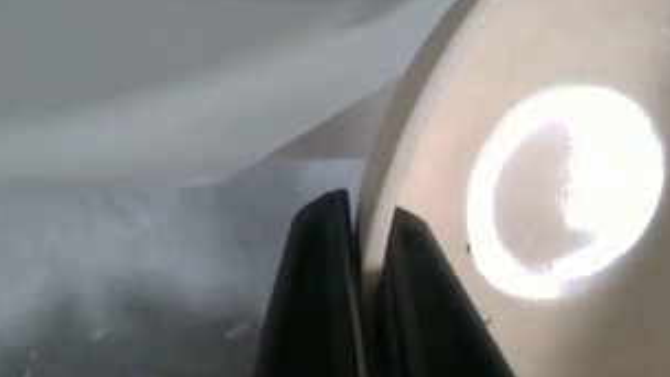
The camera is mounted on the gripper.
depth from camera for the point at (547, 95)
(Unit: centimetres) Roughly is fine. The distance between the lens and the point at (547, 95) is 15 cm.
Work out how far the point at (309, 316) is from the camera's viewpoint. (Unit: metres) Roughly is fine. The point at (309, 316) is at a depth of 0.09 m.
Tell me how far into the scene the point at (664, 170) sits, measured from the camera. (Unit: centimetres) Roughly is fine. Looking through the camera, the point at (664, 170) is about 17 cm away.
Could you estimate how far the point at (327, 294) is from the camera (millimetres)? The point at (327, 294) is at a depth of 94 mm.
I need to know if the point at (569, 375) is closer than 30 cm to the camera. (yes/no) yes
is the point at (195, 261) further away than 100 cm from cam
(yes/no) no
